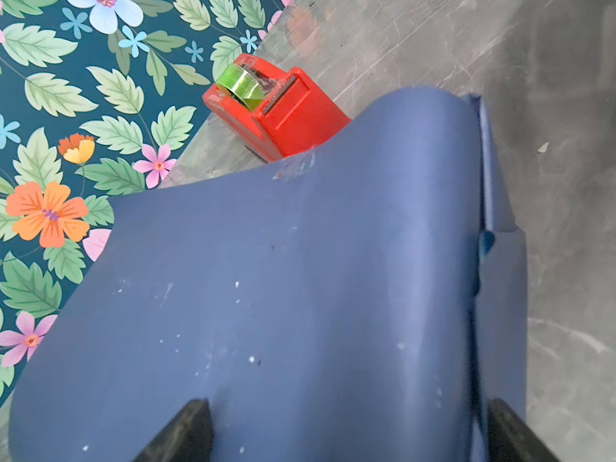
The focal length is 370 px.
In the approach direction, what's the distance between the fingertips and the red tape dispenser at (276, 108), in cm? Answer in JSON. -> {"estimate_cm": 18.4}
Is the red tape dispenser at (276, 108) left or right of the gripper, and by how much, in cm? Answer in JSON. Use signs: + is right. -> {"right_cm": -4.5}
